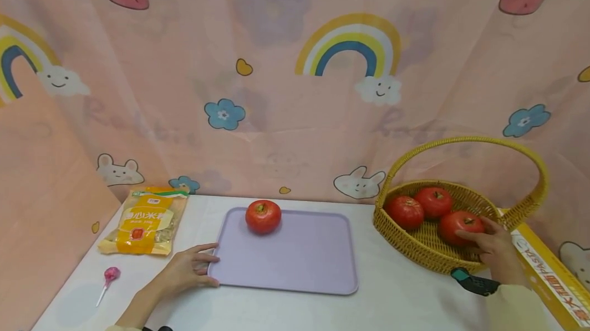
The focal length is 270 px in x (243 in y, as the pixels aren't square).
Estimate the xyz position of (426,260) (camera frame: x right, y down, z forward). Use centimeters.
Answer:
(26.5, 21.4, 55.2)

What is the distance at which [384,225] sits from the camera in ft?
2.00

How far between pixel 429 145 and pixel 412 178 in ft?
0.72

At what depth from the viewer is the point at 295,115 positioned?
1.852 ft

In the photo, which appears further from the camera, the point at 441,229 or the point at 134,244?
the point at 441,229

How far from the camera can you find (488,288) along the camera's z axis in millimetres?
412

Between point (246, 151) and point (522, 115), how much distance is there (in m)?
0.58

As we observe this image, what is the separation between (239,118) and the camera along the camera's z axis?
1.873ft

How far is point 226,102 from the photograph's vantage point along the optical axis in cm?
54.7

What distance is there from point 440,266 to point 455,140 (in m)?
0.28

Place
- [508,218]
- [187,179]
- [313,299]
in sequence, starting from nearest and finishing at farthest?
[313,299] < [508,218] < [187,179]

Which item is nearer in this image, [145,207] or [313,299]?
[313,299]

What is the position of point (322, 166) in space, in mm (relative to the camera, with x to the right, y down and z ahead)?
(66, 3, 655)

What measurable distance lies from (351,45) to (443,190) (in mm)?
424

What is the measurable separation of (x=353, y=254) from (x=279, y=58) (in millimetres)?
464

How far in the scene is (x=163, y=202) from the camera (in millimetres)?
650

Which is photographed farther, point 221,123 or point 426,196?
point 426,196

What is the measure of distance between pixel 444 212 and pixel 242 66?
565 millimetres

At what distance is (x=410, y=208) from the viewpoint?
60.1 cm

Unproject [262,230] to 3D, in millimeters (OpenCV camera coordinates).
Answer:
(-74, 163, 594)

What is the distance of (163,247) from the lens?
0.55 m

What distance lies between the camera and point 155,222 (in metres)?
0.58

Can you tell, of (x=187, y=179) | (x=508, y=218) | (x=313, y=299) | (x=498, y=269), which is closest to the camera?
(x=498, y=269)
